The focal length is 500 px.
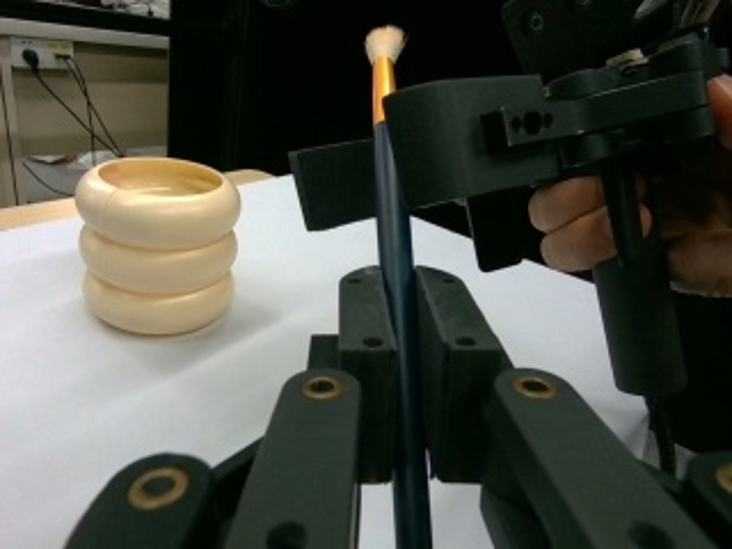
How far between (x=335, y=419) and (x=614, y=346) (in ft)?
0.625

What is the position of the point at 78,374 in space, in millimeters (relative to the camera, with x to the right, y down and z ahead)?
(-169, 59, 288)

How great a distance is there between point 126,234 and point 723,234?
11.55 inches

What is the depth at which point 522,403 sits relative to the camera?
64 mm

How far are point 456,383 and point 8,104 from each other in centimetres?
174.9

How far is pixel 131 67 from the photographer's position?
157.7cm

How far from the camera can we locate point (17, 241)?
409 mm

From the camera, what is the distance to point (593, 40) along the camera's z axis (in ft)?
0.587

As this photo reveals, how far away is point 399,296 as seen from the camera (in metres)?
0.092

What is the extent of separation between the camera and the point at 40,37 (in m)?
1.369

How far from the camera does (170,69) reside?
1348 mm

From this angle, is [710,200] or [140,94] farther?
[140,94]

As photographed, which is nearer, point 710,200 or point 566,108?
point 566,108

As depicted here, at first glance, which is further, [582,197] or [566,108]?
[582,197]

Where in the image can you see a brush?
[387,218]

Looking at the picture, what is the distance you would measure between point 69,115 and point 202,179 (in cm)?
147.5

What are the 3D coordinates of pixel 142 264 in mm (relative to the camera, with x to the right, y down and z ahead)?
(-136, -6, 301)

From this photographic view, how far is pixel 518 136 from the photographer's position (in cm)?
10.5
